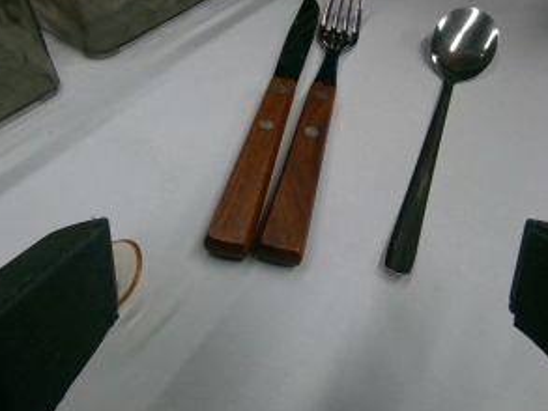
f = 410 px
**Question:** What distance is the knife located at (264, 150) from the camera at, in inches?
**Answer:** Roughly 6.4 in from the viewpoint.

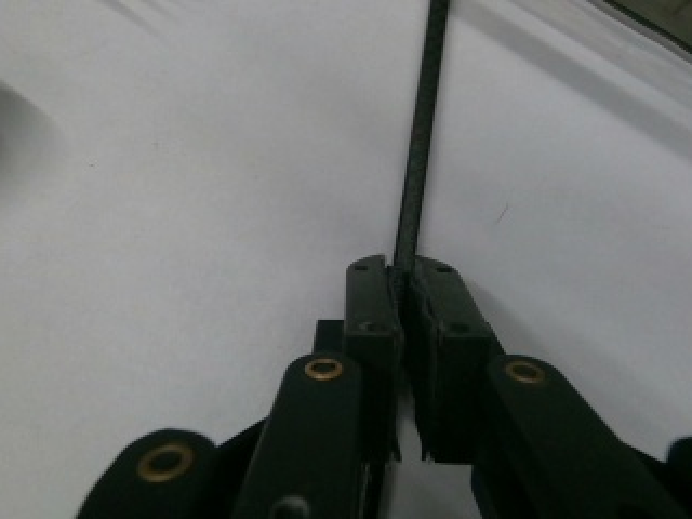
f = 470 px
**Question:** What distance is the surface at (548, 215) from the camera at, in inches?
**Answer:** Roughly 4.7 in from the viewpoint.

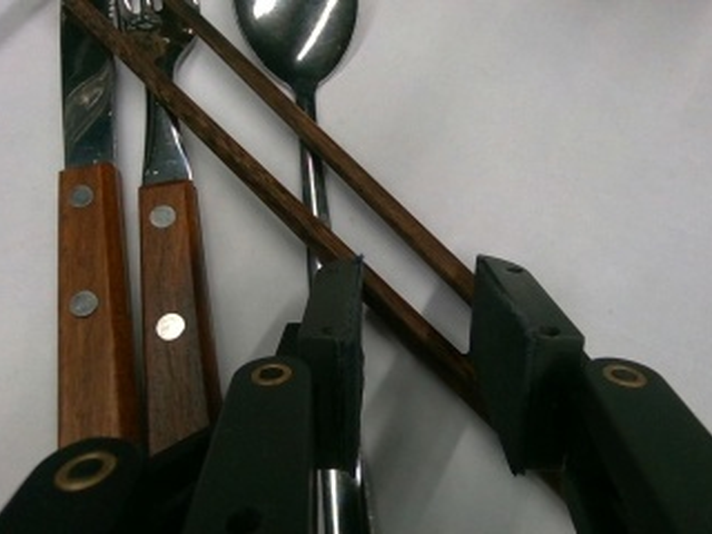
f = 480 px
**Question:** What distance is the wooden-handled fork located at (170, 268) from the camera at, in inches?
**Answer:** Roughly 4.3 in from the viewpoint.

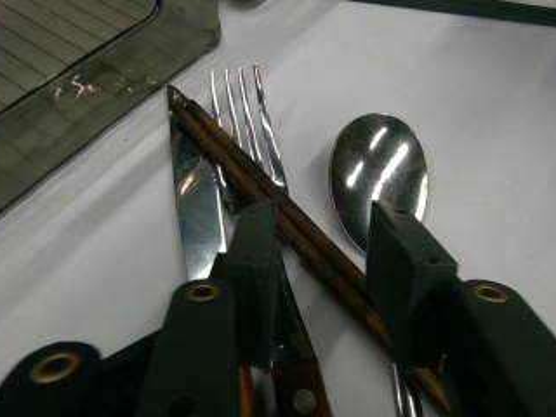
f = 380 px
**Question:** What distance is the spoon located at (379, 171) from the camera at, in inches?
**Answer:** Roughly 4.9 in from the viewpoint.

